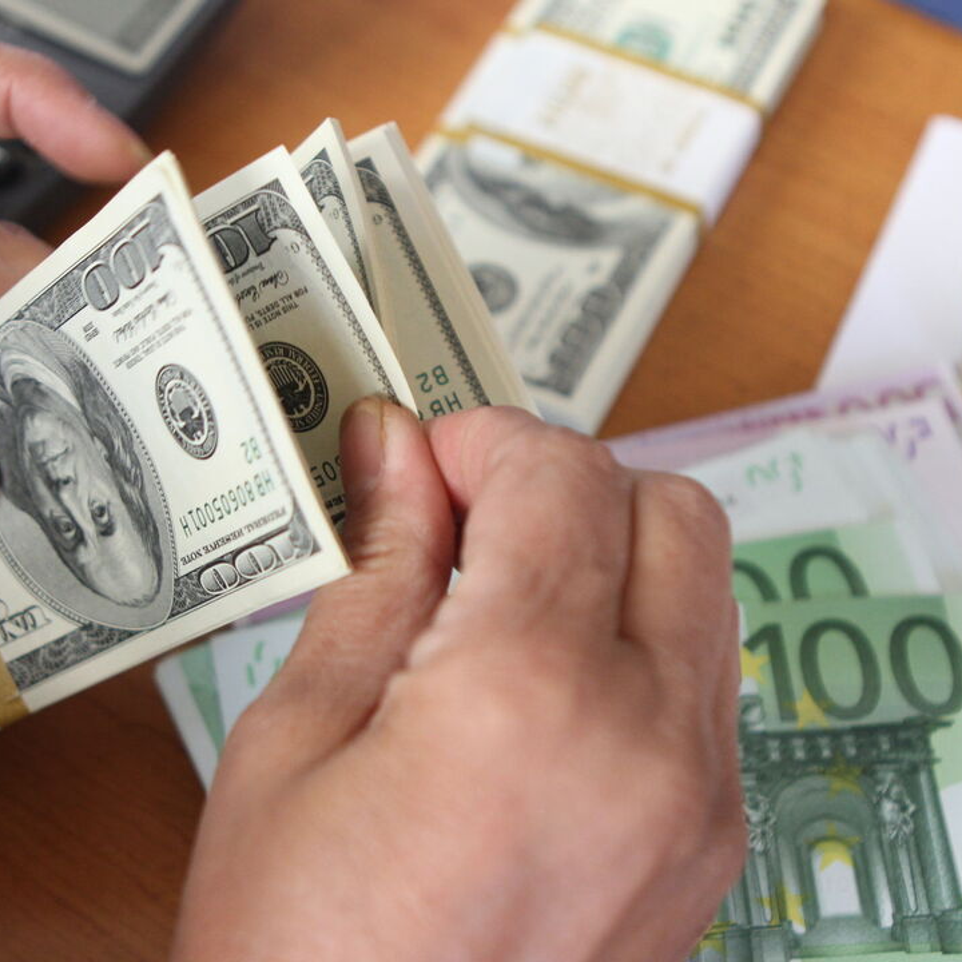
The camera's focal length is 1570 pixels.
[request] What's the distance to the green euro note near (834, 564) from the camera position?
[reply] 27.9 centimetres
